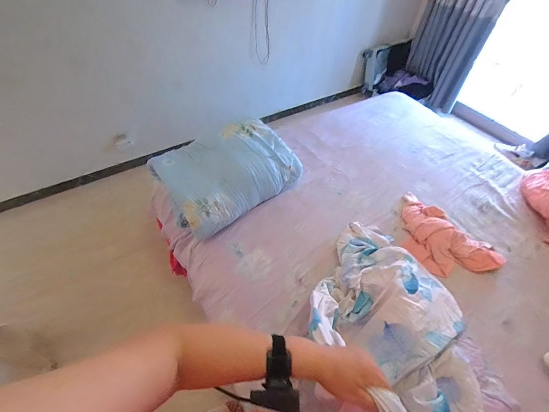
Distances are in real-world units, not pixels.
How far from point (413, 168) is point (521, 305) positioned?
2.505 ft

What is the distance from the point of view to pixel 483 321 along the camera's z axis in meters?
1.004

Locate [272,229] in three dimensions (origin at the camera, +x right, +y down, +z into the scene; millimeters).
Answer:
(-8, 106, 1201)

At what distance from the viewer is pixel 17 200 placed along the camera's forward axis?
6.603 feet

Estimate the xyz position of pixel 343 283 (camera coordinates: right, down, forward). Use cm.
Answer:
(25.1, 28.4, 96.3)

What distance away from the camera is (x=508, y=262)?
1.140 meters

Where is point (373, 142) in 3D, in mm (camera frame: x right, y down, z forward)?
(591, -384, 1582)

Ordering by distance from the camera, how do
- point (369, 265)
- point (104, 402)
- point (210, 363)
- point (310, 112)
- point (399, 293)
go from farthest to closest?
point (310, 112) → point (369, 265) → point (399, 293) → point (210, 363) → point (104, 402)

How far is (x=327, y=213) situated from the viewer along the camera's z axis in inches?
50.07

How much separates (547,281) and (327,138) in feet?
3.981

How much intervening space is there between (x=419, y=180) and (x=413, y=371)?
38.02 inches

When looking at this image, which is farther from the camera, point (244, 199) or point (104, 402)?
point (244, 199)

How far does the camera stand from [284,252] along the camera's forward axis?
113.7cm

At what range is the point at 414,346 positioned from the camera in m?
0.809

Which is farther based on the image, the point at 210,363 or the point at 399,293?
the point at 399,293

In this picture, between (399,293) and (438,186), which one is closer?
(399,293)

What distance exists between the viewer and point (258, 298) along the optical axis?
39.92 inches

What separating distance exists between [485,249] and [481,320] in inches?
11.74

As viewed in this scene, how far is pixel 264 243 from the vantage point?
116.3cm

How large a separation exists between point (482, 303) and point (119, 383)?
1246 millimetres

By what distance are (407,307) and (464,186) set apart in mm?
919

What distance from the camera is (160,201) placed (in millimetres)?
1454

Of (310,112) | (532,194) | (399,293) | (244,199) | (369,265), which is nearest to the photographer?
(399,293)
